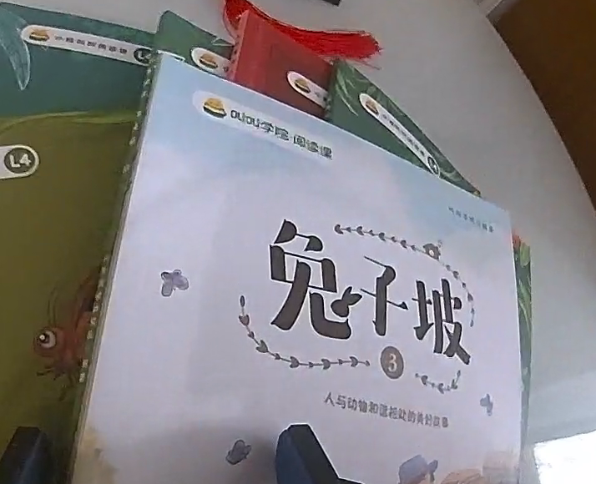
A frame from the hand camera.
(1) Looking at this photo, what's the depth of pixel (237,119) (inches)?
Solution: ~6.3 in.
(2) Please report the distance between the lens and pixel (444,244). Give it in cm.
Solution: ~19.4 cm.
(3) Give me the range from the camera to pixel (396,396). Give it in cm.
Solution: ~15.3 cm.
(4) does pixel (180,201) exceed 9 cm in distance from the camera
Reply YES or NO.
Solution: YES.
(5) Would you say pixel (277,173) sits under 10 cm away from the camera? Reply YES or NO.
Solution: NO.
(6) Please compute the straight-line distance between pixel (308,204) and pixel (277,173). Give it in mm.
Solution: ~14 mm.
